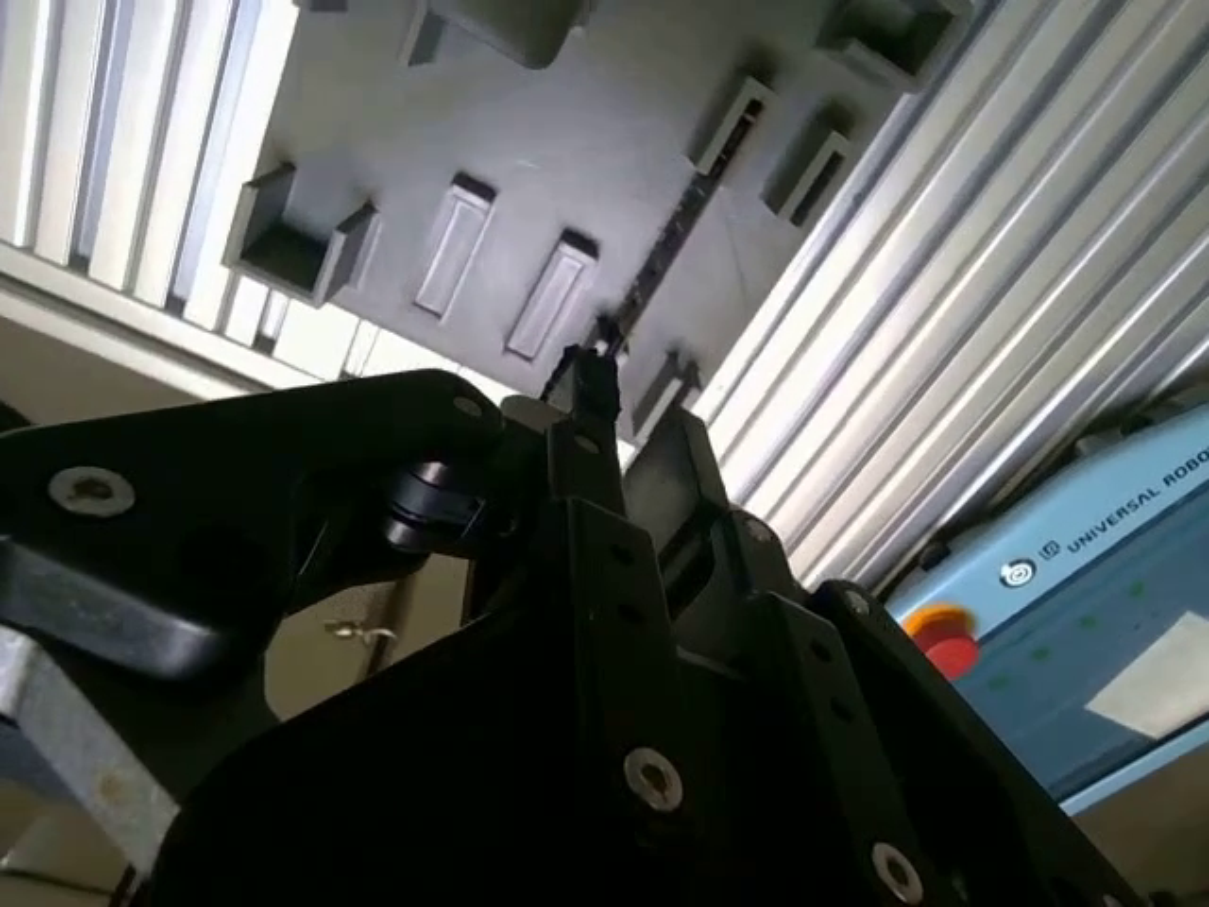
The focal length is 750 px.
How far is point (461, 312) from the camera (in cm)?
32.0
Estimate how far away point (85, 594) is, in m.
0.062
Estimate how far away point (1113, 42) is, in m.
0.275
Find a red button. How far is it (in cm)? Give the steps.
Position in the image: (947, 641)
Edges: (931, 621), (970, 667)
Size in the image = √((970 − 931)² + (667 − 621)²) = 60 px
Actual size ≈ 2.8 cm
Distance from the camera = focal length × actual size ÷ size in the image = 750 × 2.8 ÷ 60 = 35.0 cm
